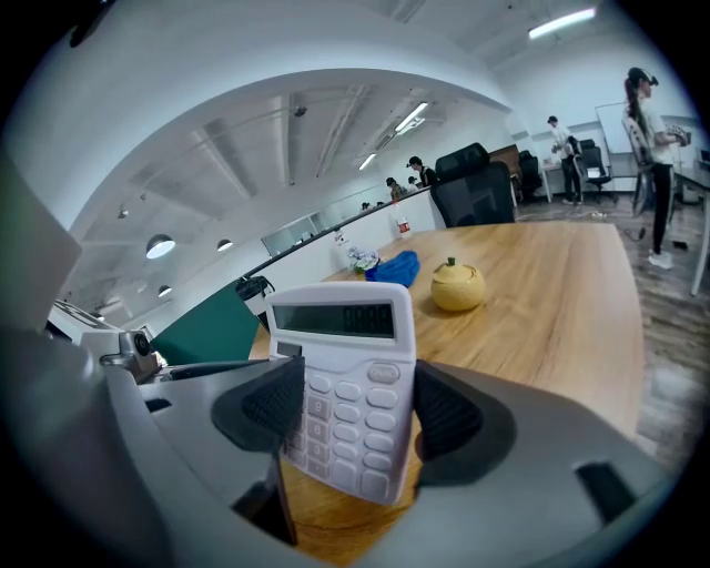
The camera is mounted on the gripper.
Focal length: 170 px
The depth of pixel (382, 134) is 383.9cm.
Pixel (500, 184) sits 68.1cm from the camera.
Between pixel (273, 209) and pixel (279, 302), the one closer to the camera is pixel (279, 302).
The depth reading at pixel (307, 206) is 536.9cm.
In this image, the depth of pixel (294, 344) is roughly 11.3cm.
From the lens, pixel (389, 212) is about 94.8cm away.
